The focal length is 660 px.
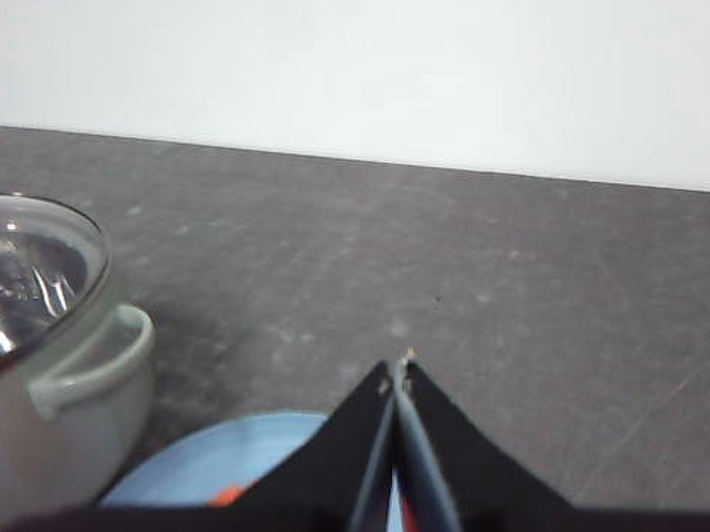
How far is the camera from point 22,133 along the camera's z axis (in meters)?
0.96

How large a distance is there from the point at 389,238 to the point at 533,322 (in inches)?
7.30

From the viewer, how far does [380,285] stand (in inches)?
23.48

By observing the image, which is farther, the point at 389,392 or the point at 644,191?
the point at 644,191

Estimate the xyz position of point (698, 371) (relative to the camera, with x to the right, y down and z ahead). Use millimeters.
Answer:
(252, 78, 479)

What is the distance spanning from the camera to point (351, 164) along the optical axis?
829 millimetres

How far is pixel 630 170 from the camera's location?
745 mm

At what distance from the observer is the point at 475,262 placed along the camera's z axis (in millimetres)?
621

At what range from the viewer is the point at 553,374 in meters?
0.49

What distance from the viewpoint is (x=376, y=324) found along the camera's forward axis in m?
0.55

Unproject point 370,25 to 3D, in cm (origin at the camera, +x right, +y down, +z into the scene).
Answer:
(1.8, -27.5, 75.7)

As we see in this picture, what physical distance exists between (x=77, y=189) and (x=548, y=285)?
1.792 ft

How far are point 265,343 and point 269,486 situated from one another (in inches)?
18.03

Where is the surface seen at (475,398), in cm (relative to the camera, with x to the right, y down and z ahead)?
(8.5, 9.4, 47.0)

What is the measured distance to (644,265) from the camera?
60.0cm

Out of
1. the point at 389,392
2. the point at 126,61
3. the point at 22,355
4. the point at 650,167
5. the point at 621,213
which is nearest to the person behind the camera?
the point at 389,392

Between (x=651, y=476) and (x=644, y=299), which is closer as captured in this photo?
(x=651, y=476)

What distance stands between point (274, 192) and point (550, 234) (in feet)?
1.03

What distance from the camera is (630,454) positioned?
420mm

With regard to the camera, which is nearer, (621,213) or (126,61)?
(621,213)

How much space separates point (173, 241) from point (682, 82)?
550 millimetres

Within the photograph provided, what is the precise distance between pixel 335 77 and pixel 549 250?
13.60 inches

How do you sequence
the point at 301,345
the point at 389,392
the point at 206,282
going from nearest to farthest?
the point at 389,392 → the point at 301,345 → the point at 206,282
